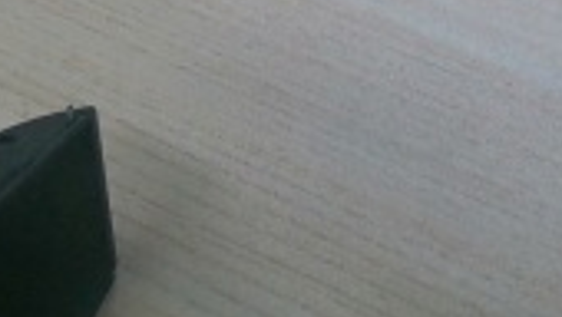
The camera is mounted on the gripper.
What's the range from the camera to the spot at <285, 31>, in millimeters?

approximately 116 millimeters

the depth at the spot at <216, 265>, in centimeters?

approximately 10.4 centimeters

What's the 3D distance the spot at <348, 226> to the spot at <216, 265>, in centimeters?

approximately 1.9 centimeters

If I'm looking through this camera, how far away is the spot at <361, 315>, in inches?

approximately 3.9 inches

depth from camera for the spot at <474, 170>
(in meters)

approximately 0.103 meters

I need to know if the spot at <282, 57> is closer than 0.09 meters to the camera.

no

